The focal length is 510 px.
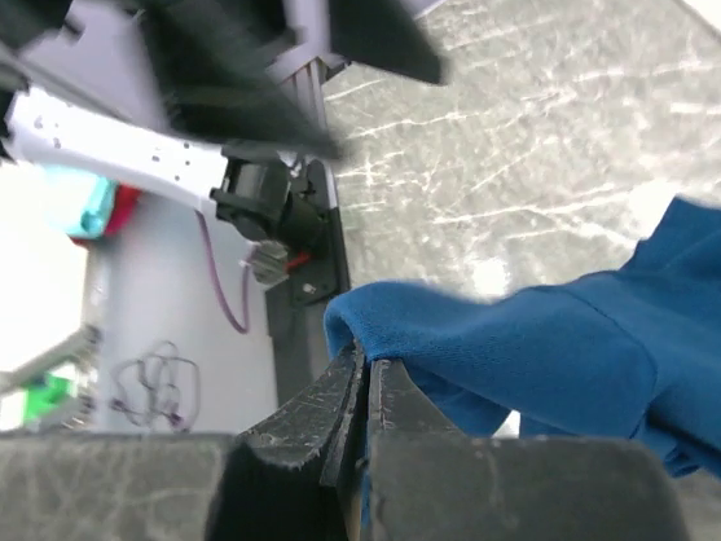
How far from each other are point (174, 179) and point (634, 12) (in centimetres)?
49.0

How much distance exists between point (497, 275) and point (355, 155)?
0.269 meters

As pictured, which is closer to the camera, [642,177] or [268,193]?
[642,177]

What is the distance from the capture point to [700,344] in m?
0.305

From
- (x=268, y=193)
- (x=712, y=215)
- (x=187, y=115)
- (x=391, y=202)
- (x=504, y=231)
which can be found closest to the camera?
(x=187, y=115)

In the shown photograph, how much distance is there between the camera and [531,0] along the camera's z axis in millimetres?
578

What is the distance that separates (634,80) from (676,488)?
1.188 feet

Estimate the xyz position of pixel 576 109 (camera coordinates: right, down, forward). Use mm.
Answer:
(216, -161, 497)

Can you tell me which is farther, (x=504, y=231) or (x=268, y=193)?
(x=268, y=193)

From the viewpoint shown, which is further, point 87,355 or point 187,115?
point 87,355

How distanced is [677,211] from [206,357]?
0.578m

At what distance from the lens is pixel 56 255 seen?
3.422ft

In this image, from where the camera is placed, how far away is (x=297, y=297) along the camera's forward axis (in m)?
0.626

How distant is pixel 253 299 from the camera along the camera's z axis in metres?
0.679

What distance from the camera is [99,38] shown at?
0.736 metres

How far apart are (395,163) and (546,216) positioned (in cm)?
20.9

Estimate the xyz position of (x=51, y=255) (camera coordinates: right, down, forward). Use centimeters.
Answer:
(-61.7, -2.9, 104.7)

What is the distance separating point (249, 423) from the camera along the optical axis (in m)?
0.609

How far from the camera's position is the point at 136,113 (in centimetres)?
86.0

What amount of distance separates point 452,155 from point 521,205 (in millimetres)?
111

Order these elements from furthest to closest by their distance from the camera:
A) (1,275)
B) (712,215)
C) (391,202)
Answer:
1. (1,275)
2. (391,202)
3. (712,215)

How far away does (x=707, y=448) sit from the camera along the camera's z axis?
299 millimetres

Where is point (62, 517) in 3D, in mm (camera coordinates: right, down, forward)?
(-18, 15, 32)
